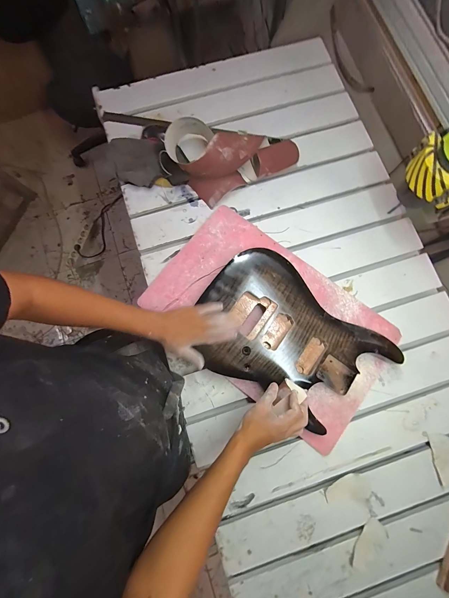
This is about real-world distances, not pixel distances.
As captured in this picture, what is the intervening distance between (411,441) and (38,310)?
76.5cm

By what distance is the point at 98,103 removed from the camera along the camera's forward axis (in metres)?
0.729

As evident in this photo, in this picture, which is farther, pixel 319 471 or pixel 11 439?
pixel 319 471

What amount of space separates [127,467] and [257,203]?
611 millimetres

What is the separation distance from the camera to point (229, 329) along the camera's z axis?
1.760ft

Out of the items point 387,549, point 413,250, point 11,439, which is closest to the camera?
point 11,439

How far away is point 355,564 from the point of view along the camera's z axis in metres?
0.503

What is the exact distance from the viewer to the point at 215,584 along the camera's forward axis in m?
1.166

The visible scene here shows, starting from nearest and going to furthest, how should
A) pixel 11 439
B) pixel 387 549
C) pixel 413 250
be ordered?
pixel 11 439
pixel 387 549
pixel 413 250

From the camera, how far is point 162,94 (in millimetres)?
719

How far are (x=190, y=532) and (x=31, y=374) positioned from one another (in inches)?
12.20

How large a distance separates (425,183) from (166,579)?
697 mm

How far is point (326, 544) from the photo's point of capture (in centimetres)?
51.9

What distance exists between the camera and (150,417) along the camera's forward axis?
38.3 centimetres

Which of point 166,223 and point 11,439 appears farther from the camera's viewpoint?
point 166,223

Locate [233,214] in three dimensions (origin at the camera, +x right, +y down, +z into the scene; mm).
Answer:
(23, -218, 651)

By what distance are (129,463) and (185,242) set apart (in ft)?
1.580

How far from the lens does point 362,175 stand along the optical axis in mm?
685

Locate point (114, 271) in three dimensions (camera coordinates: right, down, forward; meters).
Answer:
(-0.633, -0.157, 1.460)

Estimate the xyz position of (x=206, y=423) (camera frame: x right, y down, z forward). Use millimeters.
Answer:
(-41, 278, 567)

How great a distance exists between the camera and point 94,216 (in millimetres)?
1512

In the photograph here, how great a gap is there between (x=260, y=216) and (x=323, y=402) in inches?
18.55

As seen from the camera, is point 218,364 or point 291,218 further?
point 291,218
